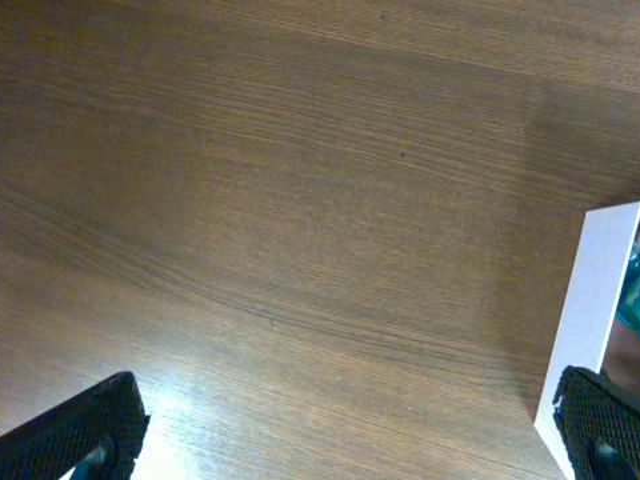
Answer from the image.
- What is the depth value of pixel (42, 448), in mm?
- Close to 69 millimeters.
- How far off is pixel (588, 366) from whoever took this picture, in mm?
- Estimated at 275 millimeters.
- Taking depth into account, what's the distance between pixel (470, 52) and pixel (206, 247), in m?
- Straight line: 0.304 meters.
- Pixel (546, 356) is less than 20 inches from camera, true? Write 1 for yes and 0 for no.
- 1
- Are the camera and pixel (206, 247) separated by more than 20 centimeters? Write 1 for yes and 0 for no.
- 1
